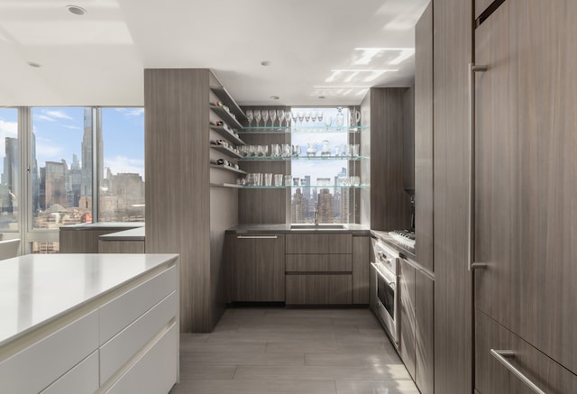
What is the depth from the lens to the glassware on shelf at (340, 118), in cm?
434.0
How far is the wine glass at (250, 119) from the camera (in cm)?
431.8
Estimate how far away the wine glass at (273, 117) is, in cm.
429.5
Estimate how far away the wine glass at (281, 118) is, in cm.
439.8
